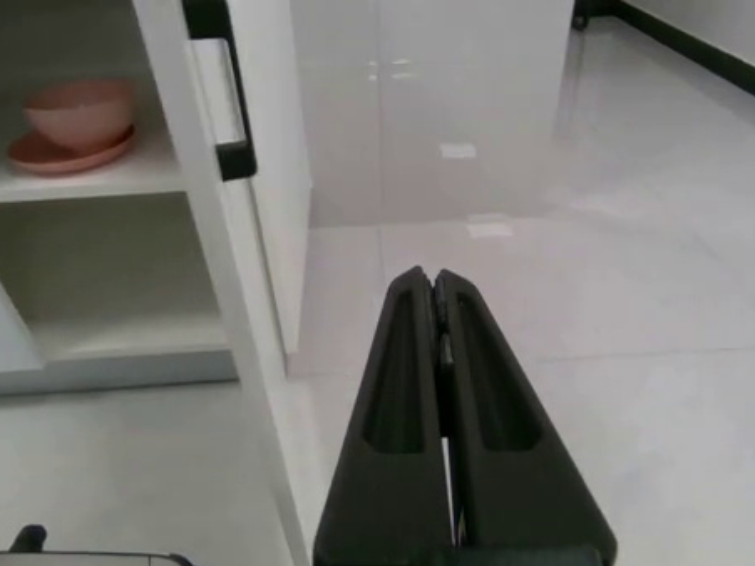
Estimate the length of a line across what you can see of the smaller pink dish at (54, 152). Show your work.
Actual span ~ 16.1 cm
Edges: (9, 154), (128, 150)
Span in pixels = sqrt((128 - 9)**2 + (154 - 150)**2) = 119 px
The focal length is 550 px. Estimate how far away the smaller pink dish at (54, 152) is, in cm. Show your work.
Distance from the camera = focal length * actual span / span in pixels = 550 * 16.1 / 119 = 74.4 cm
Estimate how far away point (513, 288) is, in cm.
114.5
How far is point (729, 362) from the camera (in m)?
0.984
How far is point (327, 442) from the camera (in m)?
0.872
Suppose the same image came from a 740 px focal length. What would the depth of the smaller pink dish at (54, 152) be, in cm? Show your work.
Distance from the camera = focal length * actual span / span in pixels = 740 * 16.1 / 119 = 100.1 cm
